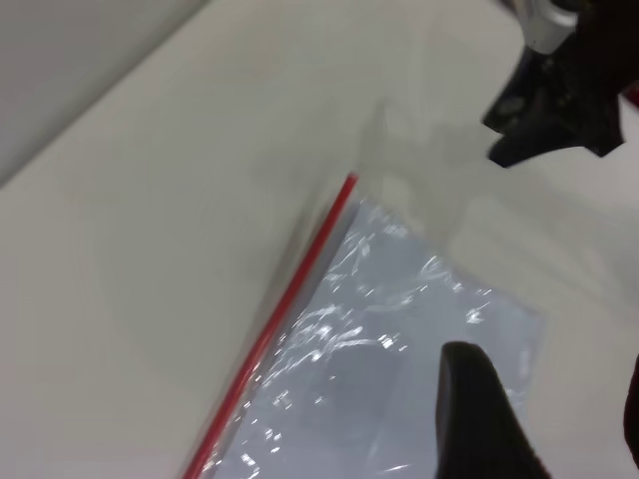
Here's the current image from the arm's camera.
farther from lens, point 572,226 or the zipper seen at 289,299: point 572,226
depth to point 272,51: 23.2 inches
point 374,362 depth: 20.2 inches
distance camera to the bag seen at 399,369: 20.5 inches
point 282,464 depth from viewpoint: 17.9 inches
